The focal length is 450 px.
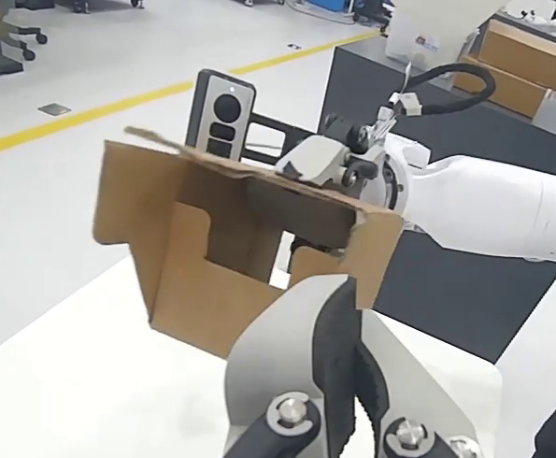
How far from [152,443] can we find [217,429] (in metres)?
0.07

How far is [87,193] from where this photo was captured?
6.695 feet

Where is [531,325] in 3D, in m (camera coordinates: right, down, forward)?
(1.123, 0.411, 1.812)

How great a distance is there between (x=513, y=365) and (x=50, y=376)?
64.34 inches

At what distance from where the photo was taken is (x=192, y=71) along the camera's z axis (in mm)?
3542

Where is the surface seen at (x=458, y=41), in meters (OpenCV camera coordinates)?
(0.421, -0.440, 1.079)

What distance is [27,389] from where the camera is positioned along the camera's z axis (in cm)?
50.6

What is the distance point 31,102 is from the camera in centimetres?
263.8

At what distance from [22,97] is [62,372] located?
2.54 meters

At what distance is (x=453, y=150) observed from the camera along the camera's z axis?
1.07 metres

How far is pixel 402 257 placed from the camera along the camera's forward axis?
4.045ft

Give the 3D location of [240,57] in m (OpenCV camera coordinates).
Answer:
(-0.292, -1.394, 4.069)

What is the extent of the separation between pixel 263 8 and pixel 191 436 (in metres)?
6.09

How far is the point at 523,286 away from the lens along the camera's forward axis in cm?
110.3

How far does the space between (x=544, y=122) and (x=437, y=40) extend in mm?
321

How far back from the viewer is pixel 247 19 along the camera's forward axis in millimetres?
5229

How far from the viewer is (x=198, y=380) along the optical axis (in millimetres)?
544
